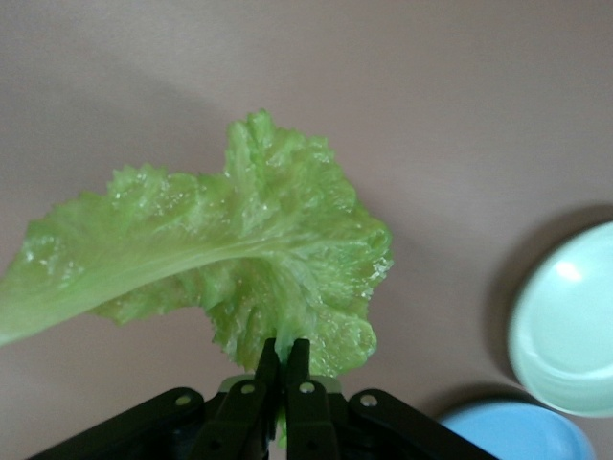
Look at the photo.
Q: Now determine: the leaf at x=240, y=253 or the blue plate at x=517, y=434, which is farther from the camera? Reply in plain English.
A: The blue plate is further away.
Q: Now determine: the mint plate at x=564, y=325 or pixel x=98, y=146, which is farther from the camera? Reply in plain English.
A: The mint plate at x=564, y=325 is further away.
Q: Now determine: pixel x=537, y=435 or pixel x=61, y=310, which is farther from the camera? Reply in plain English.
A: Pixel x=537, y=435 is further away.
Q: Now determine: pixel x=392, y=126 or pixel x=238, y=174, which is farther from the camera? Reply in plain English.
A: Pixel x=392, y=126 is further away.
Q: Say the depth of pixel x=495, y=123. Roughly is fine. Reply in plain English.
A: Estimated at 30 cm.
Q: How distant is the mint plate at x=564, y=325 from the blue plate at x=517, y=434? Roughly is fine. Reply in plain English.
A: The distance is about 13 cm.
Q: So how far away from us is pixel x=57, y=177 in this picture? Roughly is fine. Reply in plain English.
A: About 29 cm from the camera.
